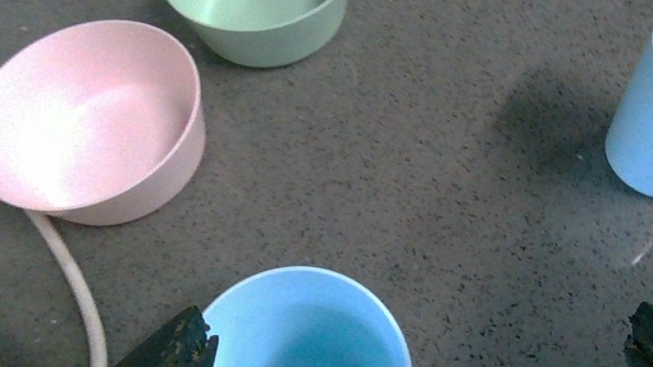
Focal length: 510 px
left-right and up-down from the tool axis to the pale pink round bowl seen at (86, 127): 17.5 centimeters left / 4.3 centimeters down
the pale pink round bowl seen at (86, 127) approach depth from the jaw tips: 21.1 centimeters
